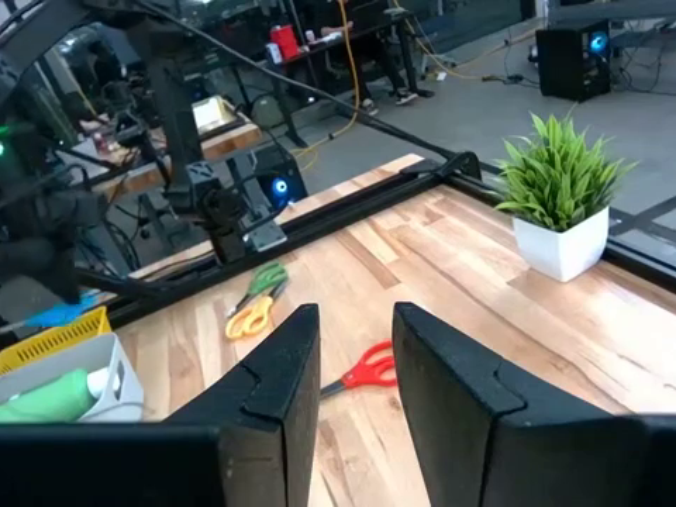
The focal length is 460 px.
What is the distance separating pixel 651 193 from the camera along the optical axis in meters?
2.404

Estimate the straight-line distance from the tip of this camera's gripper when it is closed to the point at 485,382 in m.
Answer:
0.043

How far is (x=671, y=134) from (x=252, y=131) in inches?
105.44

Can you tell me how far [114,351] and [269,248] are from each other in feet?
1.015

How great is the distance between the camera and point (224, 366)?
54.3 centimetres

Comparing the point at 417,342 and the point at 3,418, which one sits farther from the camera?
the point at 3,418

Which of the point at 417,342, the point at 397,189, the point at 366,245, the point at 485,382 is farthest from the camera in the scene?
the point at 397,189

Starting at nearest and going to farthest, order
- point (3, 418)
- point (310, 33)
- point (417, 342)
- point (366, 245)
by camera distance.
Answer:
1. point (417, 342)
2. point (3, 418)
3. point (366, 245)
4. point (310, 33)

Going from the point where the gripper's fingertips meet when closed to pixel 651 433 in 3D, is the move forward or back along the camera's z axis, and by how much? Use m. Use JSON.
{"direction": "back", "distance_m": 0.072}

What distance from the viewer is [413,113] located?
15.538ft

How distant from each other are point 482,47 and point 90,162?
5255mm

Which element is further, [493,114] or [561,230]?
[493,114]

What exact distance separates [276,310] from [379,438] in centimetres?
26.0

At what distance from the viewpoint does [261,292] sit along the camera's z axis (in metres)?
0.661

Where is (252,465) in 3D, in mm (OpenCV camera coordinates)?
(-8, 20, 42)

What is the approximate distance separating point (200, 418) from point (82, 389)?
479 mm

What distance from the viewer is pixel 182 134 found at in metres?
0.630

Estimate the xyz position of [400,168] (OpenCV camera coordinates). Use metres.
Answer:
(0.125, -0.171, 0.924)

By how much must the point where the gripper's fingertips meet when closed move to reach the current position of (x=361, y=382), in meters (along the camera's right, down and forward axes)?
(0.016, 0.109, 0.344)

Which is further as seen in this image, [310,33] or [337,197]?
[310,33]

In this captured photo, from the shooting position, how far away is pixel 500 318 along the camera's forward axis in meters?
0.485

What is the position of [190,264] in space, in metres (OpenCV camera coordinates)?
(-0.255, 0.018, 0.782)

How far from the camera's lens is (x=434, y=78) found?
5615mm

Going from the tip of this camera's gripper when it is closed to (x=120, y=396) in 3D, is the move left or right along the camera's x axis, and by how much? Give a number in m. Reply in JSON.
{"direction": "left", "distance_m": 0.231}

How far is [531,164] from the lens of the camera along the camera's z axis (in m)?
0.459

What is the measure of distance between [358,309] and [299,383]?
50.2 cm

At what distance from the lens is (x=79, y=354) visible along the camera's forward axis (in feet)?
1.675
